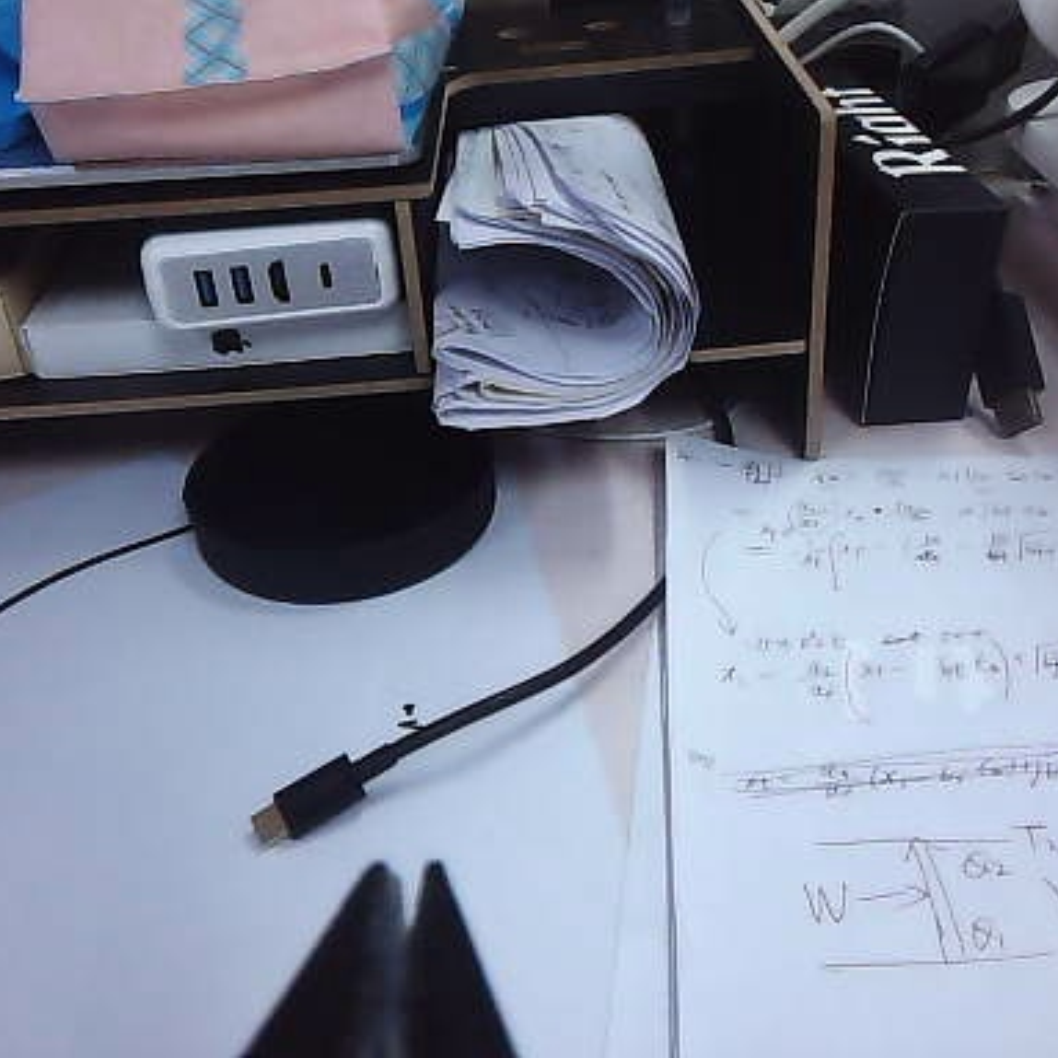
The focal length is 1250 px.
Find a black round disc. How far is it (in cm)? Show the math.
Position in the image: (338, 512)
Edge pixels: (189, 522), (495, 481)
Span in the image = √((495 − 189)² + (522 − 481)²) = 309 px
Real span ≈ 9.5 cm
Depth = focal length × real span ÷ span in the image = 1250 × 9.5 ÷ 309 = 38.4 cm
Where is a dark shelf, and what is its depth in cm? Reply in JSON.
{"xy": [780, 203], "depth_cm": 43.6}
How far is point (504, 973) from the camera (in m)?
0.263
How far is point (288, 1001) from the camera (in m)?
0.260
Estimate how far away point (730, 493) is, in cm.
40.9
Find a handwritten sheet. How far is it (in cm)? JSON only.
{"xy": [1017, 755], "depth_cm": 30.5}
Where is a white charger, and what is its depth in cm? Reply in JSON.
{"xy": [269, 277], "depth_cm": 39.0}
